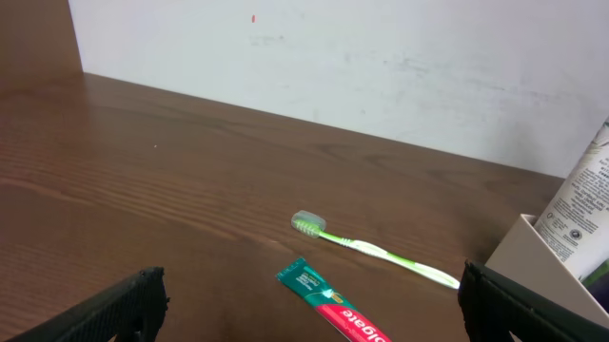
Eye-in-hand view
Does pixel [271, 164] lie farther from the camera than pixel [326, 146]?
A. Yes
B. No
B
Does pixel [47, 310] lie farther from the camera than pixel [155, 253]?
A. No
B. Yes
A
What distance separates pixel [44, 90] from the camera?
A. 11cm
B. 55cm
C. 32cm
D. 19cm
B
